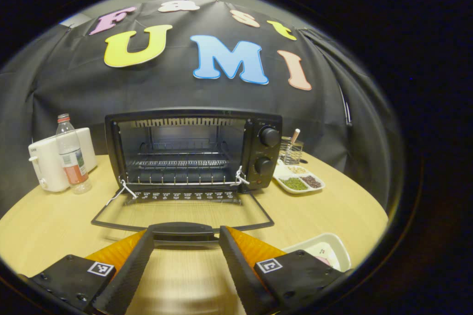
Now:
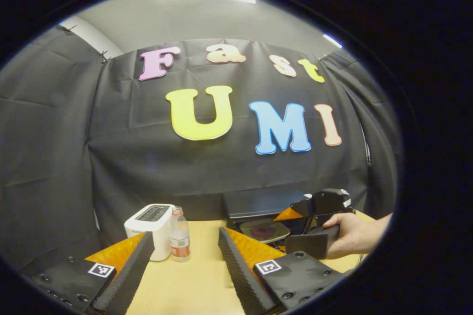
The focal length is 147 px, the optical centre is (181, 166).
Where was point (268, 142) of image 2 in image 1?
[210, 68]
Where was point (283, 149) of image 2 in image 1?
[230, 76]
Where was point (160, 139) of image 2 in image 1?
[92, 71]
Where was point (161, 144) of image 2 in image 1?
[91, 75]
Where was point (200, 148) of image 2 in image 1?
[130, 75]
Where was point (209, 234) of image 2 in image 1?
hidden
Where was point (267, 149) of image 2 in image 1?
[208, 74]
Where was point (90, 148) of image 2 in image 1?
[34, 95]
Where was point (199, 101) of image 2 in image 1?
[136, 38]
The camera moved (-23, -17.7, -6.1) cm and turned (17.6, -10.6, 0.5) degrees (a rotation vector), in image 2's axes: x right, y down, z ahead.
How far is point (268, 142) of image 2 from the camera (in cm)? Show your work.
Same point in image 1: (210, 68)
Lens distortion: too large to triangulate
Depth ≈ 65.4 cm
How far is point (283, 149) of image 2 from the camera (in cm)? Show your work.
Same point in image 1: (230, 76)
Lens distortion: too large to triangulate
Depth ≈ 63.9 cm
